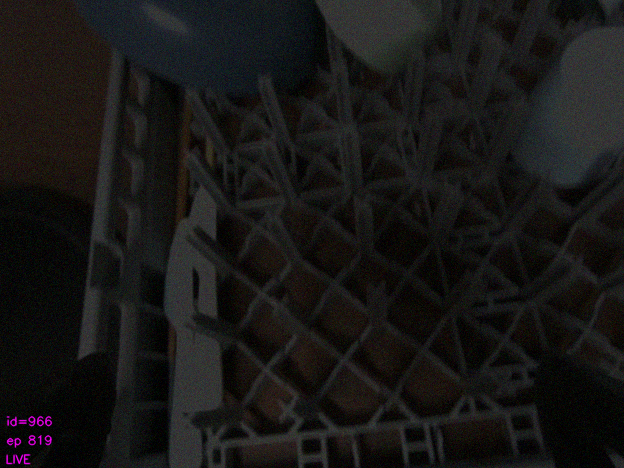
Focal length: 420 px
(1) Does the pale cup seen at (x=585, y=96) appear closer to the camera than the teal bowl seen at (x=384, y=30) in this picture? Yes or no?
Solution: Yes
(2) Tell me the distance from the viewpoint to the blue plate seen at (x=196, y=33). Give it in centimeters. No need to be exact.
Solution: Roughly 27 cm
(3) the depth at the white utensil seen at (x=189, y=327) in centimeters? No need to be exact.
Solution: Roughly 24 cm
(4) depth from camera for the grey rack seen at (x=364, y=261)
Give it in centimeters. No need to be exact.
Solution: Roughly 32 cm
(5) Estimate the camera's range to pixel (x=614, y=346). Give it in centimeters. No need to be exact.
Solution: Roughly 28 cm
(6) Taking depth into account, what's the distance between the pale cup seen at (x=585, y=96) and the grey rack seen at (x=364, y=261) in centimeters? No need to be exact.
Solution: Roughly 17 cm
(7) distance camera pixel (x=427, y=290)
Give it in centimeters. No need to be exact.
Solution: Roughly 30 cm
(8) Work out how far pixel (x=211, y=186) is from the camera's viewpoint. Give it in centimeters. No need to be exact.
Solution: Roughly 31 cm
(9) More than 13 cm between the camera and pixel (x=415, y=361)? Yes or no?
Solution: Yes
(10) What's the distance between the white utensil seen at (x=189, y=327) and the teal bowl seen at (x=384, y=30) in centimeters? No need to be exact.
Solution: Roughly 23 cm
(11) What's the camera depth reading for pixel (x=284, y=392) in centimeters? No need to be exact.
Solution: Roughly 30 cm
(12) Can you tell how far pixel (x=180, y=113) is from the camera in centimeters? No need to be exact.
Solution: Roughly 38 cm
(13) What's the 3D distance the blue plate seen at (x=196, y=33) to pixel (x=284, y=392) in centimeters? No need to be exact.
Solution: Roughly 25 cm
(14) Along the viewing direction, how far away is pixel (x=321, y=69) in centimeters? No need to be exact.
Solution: Roughly 38 cm
